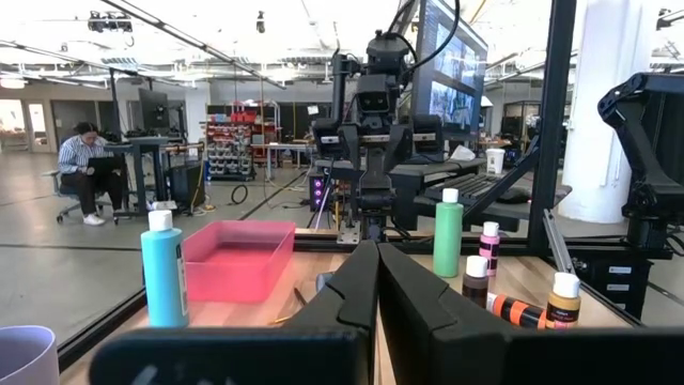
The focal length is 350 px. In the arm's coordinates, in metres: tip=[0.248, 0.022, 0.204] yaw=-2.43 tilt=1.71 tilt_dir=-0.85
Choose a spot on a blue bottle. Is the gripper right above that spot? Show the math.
Blue bottle: at (162, 252)
Where the gripper would land: below the picture
Gap right in the picture: about -0.244 m
Gap up in the picture: about 0.311 m
Picture right, in the arm's axes = (cos(yaw), sin(yaw)) = (cos(-2.43), sin(-2.43)) = (-0.757, -0.653)
Picture up, in the arm's axes = (-sin(yaw), cos(yaw)) = (0.653, -0.757)
Move = gap right * picture right + gap up * picture up = -0.244 * (-0.757, -0.653) + 0.311 * (0.653, -0.757) = (0.388, -0.076) m
Target = tip + move = (0.248, 0.022) + (0.388, -0.076) = (0.636, -0.054) m
Distance to move = sqrt(0.388^2 + (-0.076)^2) = 0.395 m
Lined up (within 0.02 m)? 0.395 >= 0.02, so no
